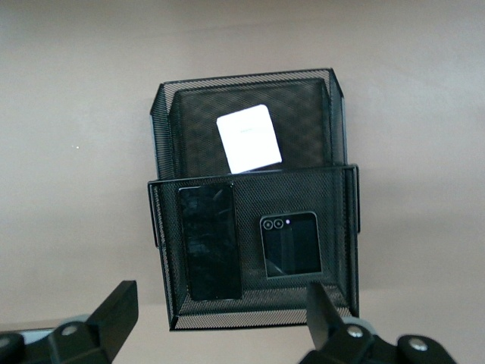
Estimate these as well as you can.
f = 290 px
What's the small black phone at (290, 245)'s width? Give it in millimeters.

70 millimeters

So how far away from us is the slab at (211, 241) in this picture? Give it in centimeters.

38.0 centimeters

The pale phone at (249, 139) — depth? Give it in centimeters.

41.3 centimeters

